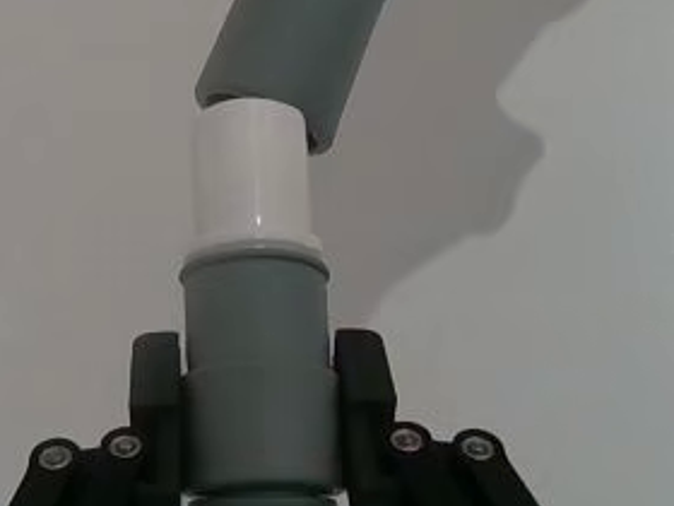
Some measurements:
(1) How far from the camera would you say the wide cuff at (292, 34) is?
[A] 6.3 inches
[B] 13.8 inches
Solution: A
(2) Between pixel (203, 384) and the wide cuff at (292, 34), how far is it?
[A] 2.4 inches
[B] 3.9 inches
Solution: A
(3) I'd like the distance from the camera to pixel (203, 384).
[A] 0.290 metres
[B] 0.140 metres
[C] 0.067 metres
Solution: B
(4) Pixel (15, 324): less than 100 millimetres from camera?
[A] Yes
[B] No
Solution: B
